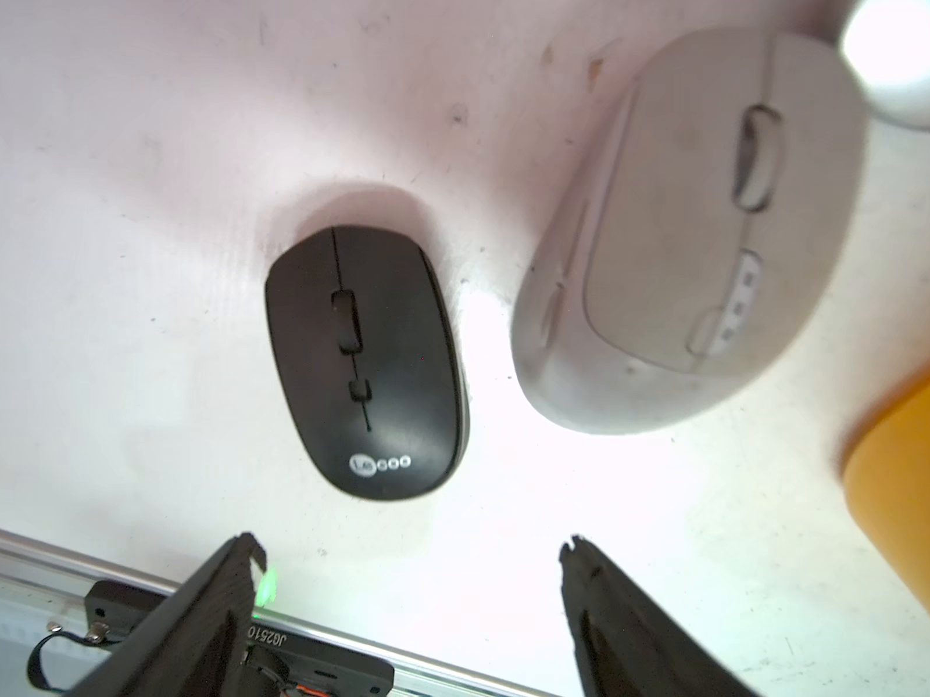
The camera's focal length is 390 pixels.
(1) Check whether the end effector's approach axis comes within 50 mm of the white mouse seen at x=674, y=284. (yes/no)
Solution: no
(2) Check whether the end effector's approach axis comes within 19 mm of the flipped mouse seen at x=360, y=332. (yes/no)
Solution: no
(3) Give the along-axis distance from the fingertip plane to the flipped mouse seen at x=360, y=332.
Solution: roughly 39 mm
(4) remaining TCP advance to the white mouse seen at x=674, y=284?
Solution: roughly 19 mm
